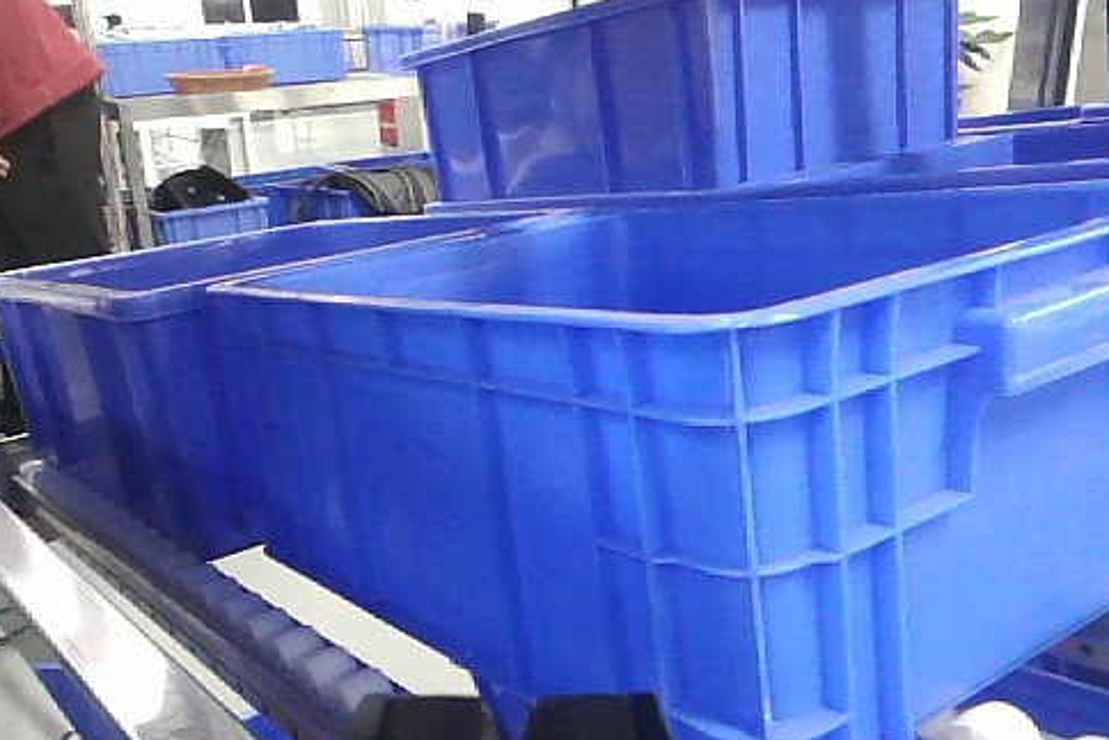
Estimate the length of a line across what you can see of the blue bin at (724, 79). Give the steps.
Physical size ≈ 48.4 cm
Endpoints: (426, 115), (956, 52)
Apparent size = √((956 - 426)² + (115 - 52)²) = 534 px
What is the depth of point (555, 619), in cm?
42.4
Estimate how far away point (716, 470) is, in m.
0.332
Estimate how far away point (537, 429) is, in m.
0.393
